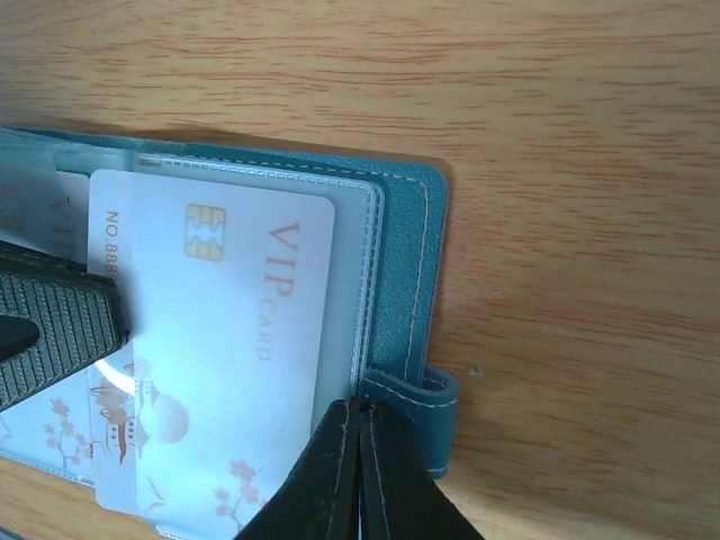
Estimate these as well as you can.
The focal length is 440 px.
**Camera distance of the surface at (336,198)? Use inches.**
3 inches

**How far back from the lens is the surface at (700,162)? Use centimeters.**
7 centimeters

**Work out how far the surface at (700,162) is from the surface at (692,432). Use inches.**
2 inches

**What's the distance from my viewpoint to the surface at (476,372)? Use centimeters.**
9 centimeters

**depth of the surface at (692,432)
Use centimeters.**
8 centimeters

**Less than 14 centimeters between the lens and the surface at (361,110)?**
Yes

